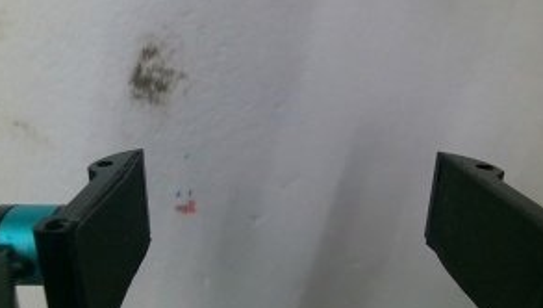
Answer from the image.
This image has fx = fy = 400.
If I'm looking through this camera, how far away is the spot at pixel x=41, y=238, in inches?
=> It's about 2.6 in away.
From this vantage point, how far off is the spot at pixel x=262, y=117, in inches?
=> 6.2 in.
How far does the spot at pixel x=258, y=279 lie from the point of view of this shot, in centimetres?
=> That's 17.0 cm.
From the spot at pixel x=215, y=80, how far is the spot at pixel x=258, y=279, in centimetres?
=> Approximately 8.4 cm.
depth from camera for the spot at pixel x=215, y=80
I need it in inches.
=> Approximately 6.2 in.
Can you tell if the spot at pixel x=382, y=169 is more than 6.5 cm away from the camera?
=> Yes
